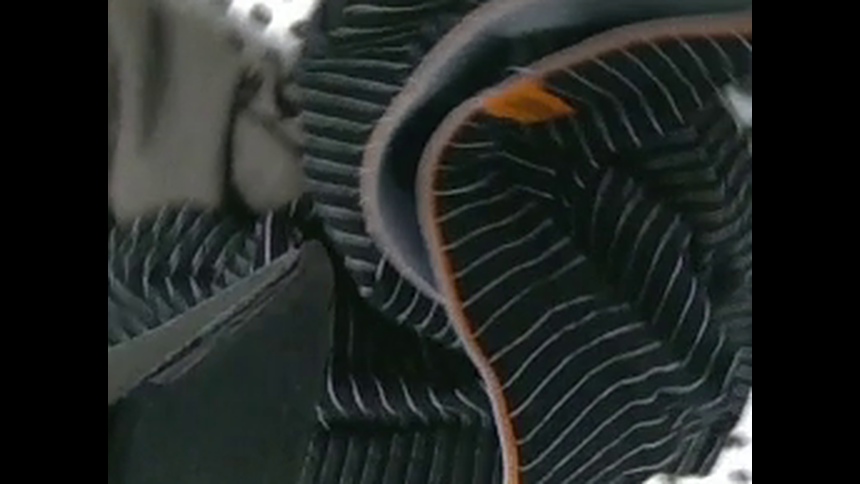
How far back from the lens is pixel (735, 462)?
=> 26.8 cm
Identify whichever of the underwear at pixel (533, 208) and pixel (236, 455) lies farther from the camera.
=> the underwear at pixel (533, 208)
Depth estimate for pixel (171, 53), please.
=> 25.3 cm
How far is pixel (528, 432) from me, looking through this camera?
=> 20.1 cm
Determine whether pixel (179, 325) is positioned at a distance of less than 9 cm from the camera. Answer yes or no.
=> no
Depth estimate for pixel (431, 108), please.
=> 18.5 cm
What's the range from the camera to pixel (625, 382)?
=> 20.6 cm
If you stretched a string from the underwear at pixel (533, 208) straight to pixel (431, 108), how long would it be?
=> 3.0 cm
